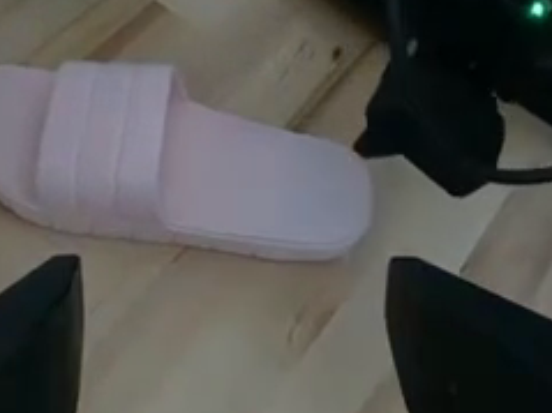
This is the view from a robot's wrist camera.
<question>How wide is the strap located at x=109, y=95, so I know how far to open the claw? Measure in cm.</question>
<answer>6.7 centimeters</answer>
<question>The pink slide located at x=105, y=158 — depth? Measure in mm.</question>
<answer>419 millimeters</answer>
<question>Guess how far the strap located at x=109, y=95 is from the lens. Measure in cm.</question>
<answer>43.5 centimeters</answer>
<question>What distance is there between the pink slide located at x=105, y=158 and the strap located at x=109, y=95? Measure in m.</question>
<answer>0.040 meters</answer>
